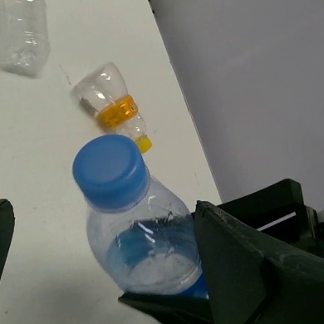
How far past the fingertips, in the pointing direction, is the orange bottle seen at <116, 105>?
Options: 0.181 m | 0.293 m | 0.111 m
0.293 m
